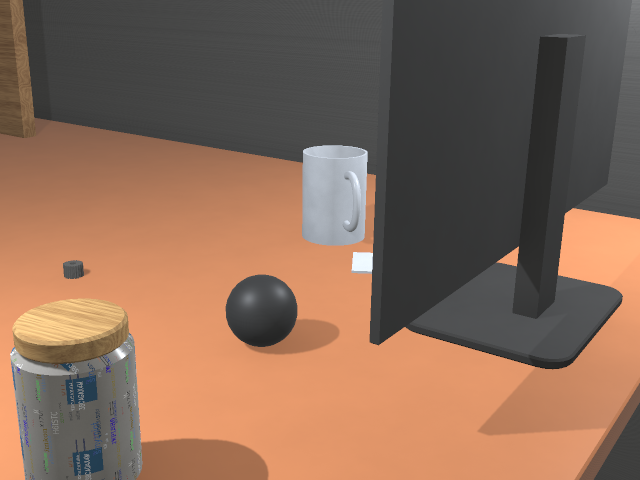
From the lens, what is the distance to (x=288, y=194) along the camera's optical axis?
4.097 ft

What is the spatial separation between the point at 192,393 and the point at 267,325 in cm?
9.2

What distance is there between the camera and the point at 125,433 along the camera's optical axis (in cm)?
49.8

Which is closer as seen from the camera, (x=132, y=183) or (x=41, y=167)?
(x=132, y=183)

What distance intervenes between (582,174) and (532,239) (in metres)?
0.202

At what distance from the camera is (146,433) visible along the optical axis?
58.1cm

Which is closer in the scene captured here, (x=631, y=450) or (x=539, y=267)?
(x=539, y=267)

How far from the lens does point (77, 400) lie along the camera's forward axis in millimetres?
469

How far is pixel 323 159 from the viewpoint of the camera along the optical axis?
3.197 feet

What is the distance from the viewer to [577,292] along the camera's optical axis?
2.748ft

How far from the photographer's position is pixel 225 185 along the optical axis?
129.8cm

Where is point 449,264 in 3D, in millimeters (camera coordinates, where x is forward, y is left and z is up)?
(628, -105, -20)

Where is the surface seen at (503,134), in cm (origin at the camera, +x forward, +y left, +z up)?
(67.3, -15.9, 9.1)

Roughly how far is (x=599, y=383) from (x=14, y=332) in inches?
18.58

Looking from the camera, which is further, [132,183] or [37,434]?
[132,183]

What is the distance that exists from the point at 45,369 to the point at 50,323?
33 millimetres

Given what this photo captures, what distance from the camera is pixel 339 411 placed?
2.019 feet

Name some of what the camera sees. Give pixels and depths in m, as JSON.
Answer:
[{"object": "mug", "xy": [334, 194], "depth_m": 0.986}, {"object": "gear", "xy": [73, 269], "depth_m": 0.878}]
